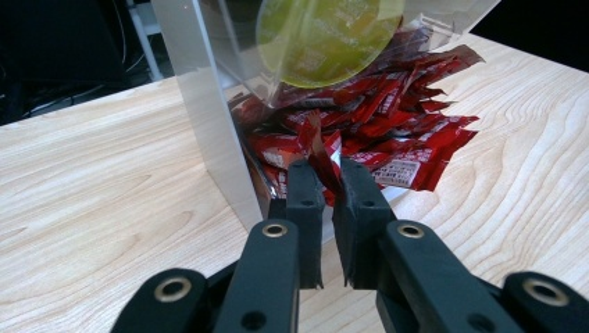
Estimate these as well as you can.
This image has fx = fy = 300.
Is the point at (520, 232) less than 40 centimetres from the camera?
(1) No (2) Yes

(2) Yes

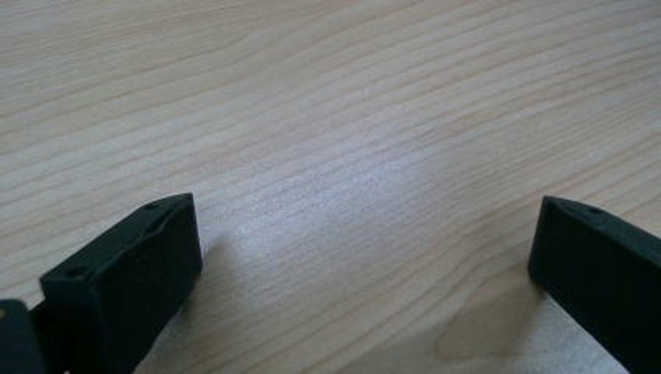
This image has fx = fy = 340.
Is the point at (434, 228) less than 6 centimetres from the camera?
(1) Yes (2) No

(2) No

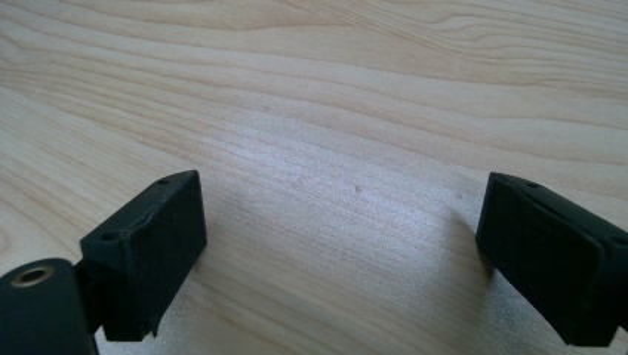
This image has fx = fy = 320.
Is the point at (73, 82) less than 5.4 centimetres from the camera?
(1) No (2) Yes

(1) No

